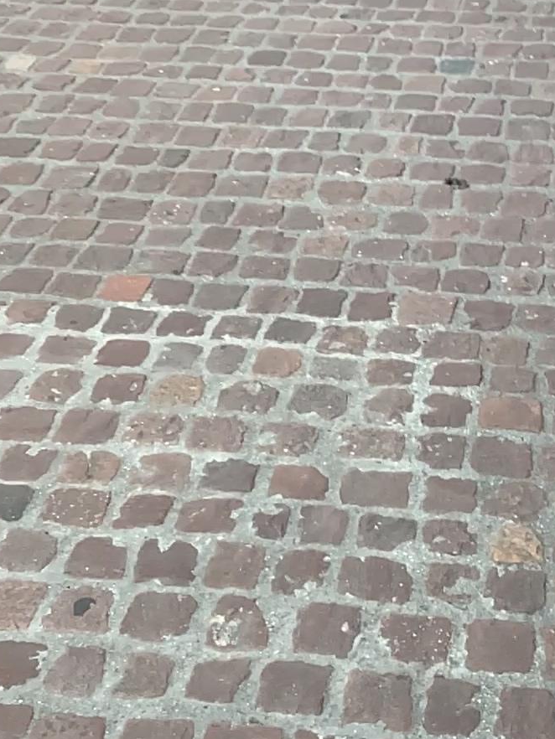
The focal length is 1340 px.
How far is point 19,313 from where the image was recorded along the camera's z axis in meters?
2.65

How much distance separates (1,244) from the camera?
2.88 metres

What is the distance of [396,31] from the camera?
3652 mm

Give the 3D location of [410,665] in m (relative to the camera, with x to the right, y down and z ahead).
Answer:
(0.18, 0.41, 1.86)

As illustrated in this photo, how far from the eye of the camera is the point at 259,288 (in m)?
2.67

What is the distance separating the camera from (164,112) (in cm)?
333

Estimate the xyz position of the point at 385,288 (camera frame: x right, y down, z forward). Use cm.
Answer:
(21, -16, 263)

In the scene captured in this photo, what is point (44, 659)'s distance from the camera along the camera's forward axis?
1.92 m

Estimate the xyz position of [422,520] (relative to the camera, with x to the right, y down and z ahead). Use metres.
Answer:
(0.23, 0.24, 2.09)

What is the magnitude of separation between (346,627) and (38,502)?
572 millimetres

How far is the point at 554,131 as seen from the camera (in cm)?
313

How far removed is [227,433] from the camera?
231 centimetres

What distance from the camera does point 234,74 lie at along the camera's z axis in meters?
3.48
